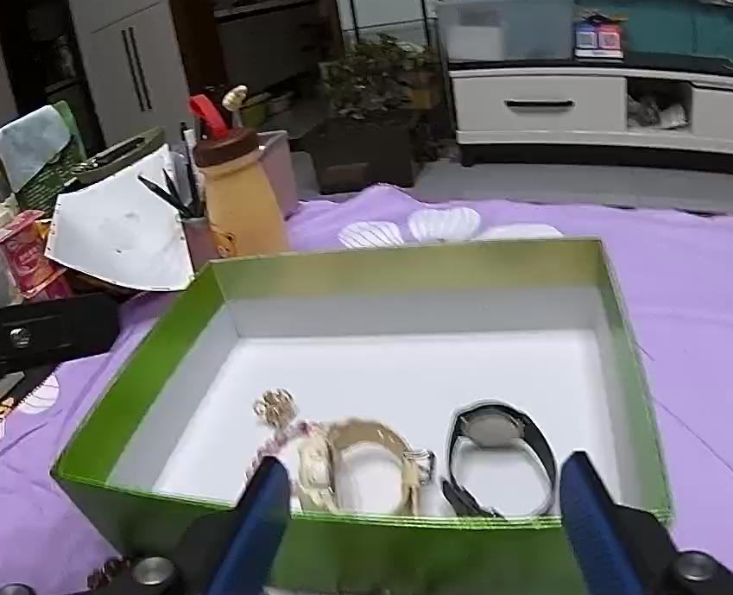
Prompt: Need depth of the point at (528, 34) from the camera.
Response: approx. 157.8 cm

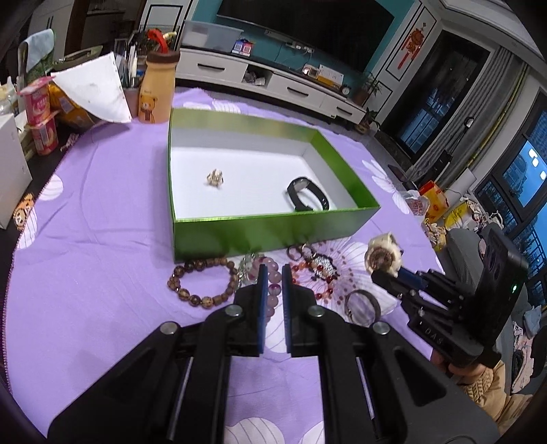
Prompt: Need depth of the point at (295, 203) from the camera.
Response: approx. 30.4 cm

